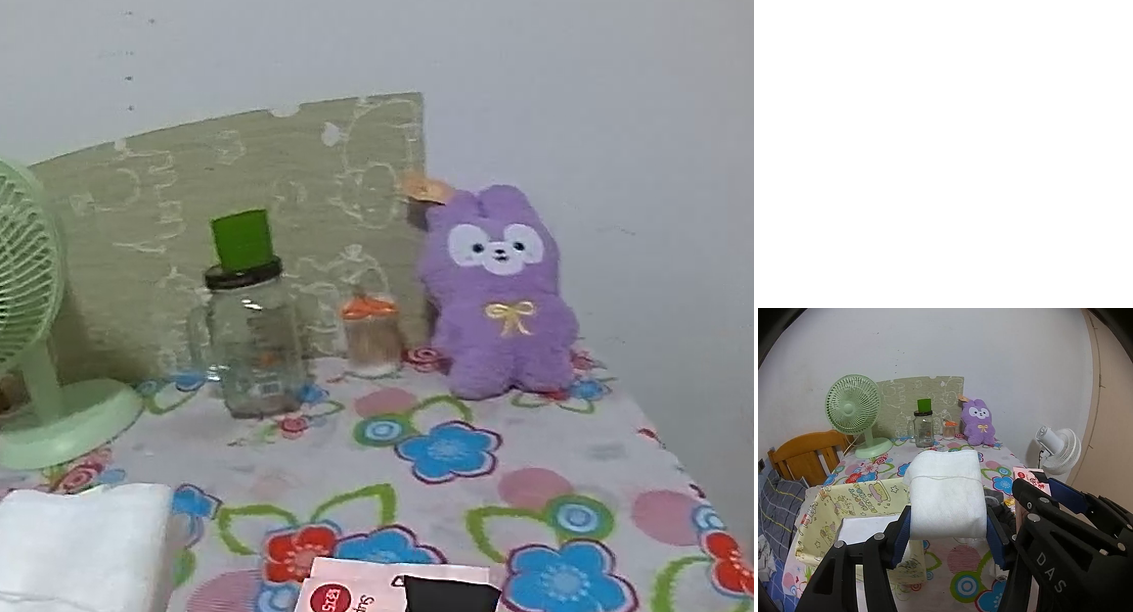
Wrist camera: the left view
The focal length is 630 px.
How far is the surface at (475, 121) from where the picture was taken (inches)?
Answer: 25.4 in from the camera.
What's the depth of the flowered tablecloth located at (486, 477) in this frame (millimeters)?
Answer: Maybe 441 mm.
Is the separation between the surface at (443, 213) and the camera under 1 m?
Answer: yes
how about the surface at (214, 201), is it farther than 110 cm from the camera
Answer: no
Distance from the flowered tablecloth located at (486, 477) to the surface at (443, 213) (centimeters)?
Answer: Best guess: 29.0 cm.
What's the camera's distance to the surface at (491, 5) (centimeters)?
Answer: It's about 60.8 cm away.
